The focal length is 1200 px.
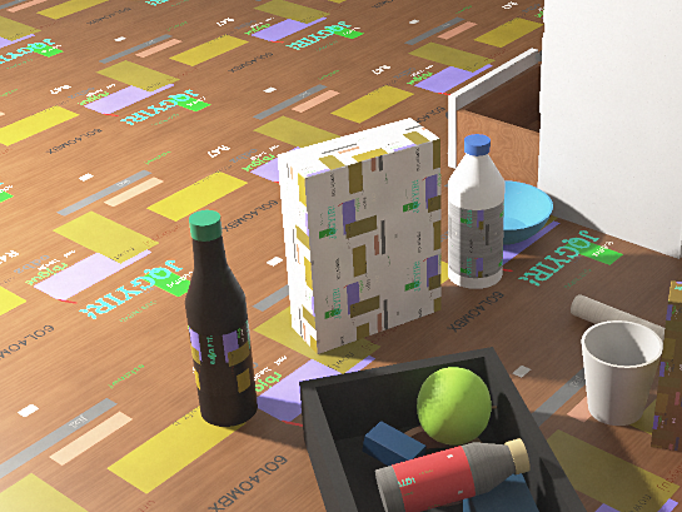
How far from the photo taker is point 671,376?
1129mm

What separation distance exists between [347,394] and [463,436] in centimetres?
12.8

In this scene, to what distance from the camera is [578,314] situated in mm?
1365

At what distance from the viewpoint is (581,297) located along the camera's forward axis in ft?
4.485

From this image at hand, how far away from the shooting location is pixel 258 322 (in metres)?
1.401

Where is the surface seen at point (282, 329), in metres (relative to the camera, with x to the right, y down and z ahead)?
(-0.068, 0.085, 1.386)

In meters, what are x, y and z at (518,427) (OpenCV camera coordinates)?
(0.166, 0.161, 1.118)

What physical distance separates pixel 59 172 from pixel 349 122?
436 mm

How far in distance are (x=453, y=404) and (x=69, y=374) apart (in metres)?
0.458

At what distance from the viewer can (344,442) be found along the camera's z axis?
47.51 inches

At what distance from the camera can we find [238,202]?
1.649m

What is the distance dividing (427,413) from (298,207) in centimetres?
27.1

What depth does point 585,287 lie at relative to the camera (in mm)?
1430

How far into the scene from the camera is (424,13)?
2.230 m

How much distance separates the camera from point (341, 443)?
3.955ft

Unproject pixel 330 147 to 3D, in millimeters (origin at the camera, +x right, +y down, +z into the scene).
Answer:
(-10, -115, 1281)
